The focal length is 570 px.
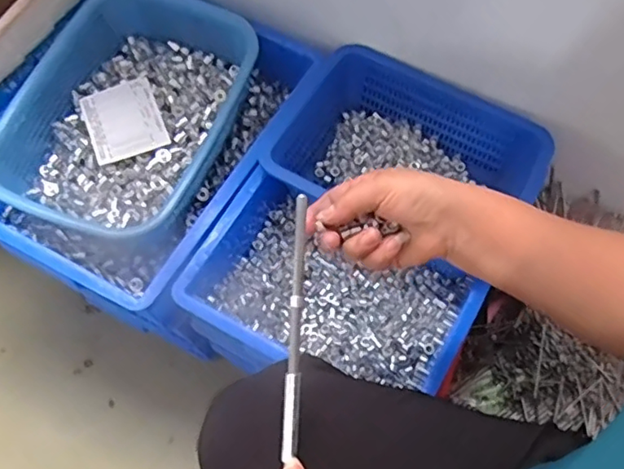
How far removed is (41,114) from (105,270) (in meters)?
0.217

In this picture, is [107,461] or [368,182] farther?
[107,461]

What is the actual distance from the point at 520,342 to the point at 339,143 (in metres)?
0.374

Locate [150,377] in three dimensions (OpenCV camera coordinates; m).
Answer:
(-0.254, 0.228, 0.909)

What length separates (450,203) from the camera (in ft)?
1.390

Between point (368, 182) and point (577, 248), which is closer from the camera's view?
point (577, 248)

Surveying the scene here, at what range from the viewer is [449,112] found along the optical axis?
2.457 ft

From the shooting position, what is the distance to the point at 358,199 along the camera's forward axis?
1.458 feet

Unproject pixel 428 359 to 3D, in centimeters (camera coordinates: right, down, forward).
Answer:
(13.6, 14.5, 63.7)

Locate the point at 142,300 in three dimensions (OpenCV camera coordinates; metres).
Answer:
(-0.183, 0.073, 0.632)

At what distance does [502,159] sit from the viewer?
29.26 inches

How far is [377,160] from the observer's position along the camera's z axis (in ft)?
2.458

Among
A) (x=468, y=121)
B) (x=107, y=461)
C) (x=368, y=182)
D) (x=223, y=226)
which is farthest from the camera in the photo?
(x=107, y=461)

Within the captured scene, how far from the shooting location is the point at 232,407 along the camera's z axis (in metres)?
0.463

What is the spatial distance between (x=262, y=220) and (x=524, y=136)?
1.160 feet

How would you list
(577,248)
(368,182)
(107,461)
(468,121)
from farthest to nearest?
(107,461), (468,121), (368,182), (577,248)

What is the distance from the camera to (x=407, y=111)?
78.1 centimetres

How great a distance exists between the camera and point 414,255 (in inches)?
18.04

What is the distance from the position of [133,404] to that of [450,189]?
0.677m

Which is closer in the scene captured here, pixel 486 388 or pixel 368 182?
pixel 368 182

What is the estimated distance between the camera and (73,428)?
884mm

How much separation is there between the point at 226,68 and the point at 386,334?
0.436 metres

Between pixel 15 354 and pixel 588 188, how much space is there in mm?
912
